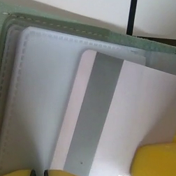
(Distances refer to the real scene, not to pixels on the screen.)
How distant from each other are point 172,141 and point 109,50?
0.054m

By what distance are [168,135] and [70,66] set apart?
62mm

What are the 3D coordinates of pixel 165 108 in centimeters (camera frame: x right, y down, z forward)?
(3.3, 0.9, 12.9)

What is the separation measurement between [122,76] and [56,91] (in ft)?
0.097

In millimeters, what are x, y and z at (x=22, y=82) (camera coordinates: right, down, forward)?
(-20, -2, 84)

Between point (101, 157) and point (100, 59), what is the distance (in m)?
0.039

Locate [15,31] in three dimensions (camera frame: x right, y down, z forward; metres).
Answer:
(-0.022, -0.017, 0.080)

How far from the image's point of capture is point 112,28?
4.59 inches

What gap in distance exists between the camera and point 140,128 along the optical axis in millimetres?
122

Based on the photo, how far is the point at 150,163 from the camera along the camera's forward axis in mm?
117

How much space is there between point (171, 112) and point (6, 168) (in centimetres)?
7.8

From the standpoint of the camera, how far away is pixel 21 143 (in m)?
0.089

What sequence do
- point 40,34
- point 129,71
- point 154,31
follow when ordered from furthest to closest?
1. point 154,31
2. point 129,71
3. point 40,34

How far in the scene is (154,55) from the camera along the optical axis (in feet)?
0.428

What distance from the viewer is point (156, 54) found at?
13.1 cm

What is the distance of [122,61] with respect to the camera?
0.357 ft

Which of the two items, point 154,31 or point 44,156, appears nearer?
point 44,156

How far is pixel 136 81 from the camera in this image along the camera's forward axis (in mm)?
115

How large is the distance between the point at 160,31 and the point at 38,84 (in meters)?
0.075

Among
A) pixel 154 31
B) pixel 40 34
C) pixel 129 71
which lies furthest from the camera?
pixel 154 31

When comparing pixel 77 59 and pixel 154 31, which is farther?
pixel 154 31

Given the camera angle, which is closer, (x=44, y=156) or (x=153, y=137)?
(x=44, y=156)

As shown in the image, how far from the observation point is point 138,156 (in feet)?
0.400
